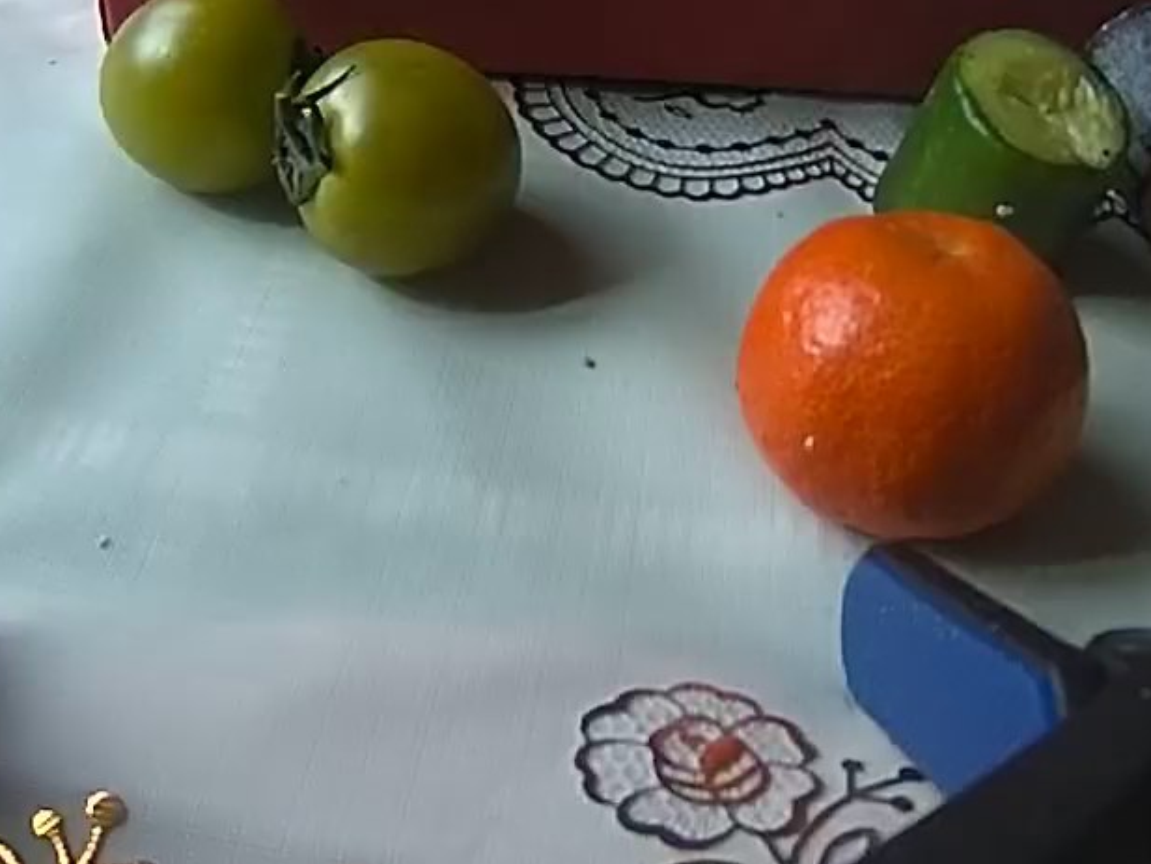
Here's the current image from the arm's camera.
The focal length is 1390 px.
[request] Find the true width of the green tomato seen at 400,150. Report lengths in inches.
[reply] about 1.3 inches
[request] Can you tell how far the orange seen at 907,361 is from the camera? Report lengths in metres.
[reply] about 0.147 metres
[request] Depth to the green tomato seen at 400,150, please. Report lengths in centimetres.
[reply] about 19.0 centimetres
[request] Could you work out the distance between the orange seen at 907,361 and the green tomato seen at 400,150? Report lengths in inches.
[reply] about 3.0 inches
